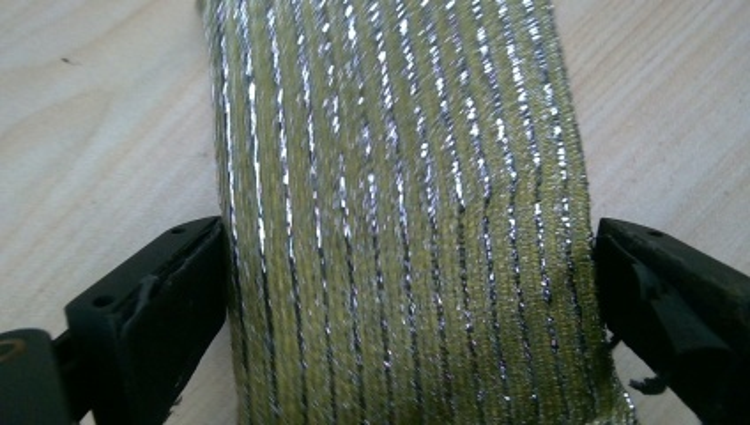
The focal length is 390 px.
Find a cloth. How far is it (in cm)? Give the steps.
Position in the image: (414, 314)
Edge pixels: (228, 228), (586, 196)
Span in the image = sqrt((586 - 228)^2 + (228 - 196)^2) = 359 px
Real span: about 8.0 cm
Depth = focal length * real span / span in the image = 390 * 8.0 / 359 = 8.7 cm
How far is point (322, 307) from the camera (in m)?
0.083
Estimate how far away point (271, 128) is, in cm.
8.9
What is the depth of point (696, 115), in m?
0.106
